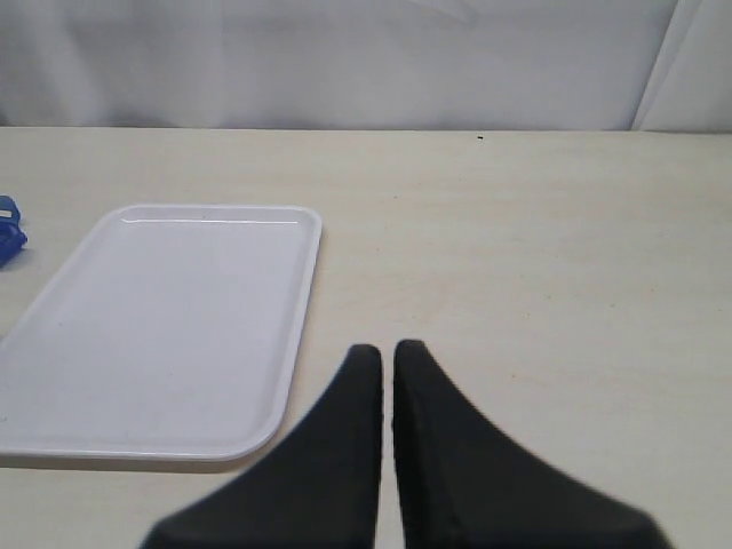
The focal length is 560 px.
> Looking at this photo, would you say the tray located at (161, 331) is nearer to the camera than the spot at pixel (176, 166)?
yes
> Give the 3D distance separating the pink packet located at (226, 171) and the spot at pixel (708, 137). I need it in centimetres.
I can't answer that: there isn't a pink packet in the photo.
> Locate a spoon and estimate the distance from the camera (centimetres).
I can't answer that: there isn't a spoon in the photo.
